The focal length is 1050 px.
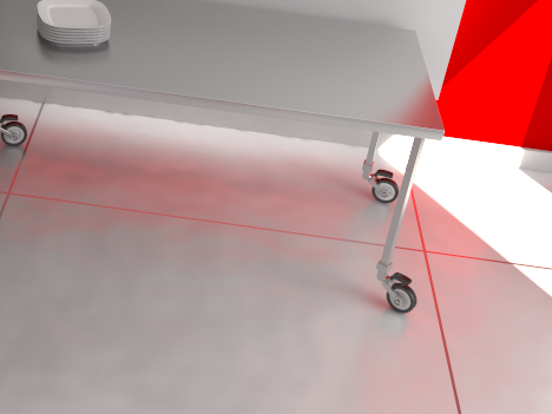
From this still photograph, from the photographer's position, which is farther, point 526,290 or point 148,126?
point 148,126

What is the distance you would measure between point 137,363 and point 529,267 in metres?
1.53

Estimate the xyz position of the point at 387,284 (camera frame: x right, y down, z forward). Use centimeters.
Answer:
(36, 25, 346)

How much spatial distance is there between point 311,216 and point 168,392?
1.10 m

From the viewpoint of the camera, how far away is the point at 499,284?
3725 mm

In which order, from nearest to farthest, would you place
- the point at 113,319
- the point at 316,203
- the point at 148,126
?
the point at 113,319, the point at 316,203, the point at 148,126

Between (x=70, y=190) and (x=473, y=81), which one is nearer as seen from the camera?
(x=70, y=190)

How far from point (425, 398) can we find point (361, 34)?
124 cm

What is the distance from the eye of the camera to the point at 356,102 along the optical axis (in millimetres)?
3196

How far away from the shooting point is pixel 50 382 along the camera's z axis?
295cm

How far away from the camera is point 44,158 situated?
12.8ft

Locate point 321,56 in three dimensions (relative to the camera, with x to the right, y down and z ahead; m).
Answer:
(0.15, -0.49, 3.43)

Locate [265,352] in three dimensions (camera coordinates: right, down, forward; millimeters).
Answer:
(-33, 440, 3222)

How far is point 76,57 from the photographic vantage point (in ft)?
10.3

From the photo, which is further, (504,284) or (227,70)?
(504,284)

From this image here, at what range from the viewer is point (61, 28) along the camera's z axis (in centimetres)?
317

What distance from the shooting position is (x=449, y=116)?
14.2 feet

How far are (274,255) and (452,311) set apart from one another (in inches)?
24.3

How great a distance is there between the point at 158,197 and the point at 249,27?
724 mm

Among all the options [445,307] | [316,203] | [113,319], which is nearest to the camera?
[113,319]

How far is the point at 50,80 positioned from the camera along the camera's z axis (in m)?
3.02

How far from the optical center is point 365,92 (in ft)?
10.7

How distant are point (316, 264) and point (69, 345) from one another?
95cm
